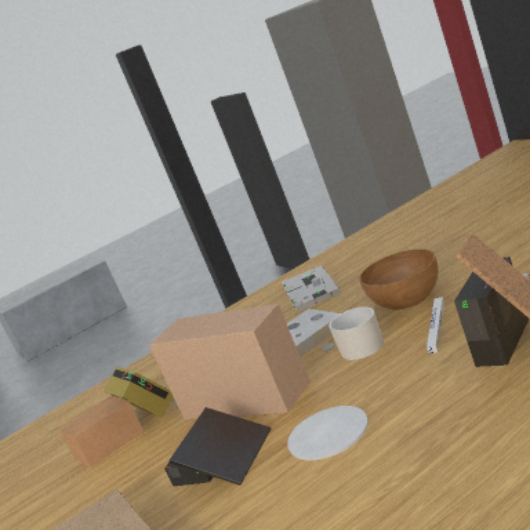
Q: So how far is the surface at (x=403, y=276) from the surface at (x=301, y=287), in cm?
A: About 21.0 cm.
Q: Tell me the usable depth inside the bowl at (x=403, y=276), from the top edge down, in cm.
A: About 5.0 cm.
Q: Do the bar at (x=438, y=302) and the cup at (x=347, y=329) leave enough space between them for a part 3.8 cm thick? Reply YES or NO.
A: YES.
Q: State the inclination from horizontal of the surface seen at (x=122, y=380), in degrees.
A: About 34°.
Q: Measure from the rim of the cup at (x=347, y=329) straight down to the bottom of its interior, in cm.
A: About 4.4 cm.
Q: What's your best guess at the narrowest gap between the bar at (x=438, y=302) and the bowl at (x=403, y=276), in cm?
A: About 1.7 cm.
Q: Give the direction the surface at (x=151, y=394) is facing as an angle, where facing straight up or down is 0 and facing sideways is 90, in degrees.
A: About 90°.
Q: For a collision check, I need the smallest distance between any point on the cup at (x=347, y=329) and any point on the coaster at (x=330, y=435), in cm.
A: About 11.8 cm.
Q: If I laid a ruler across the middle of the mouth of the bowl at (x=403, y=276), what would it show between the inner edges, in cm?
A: About 11.3 cm.
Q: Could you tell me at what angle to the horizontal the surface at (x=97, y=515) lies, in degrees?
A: About 0°.
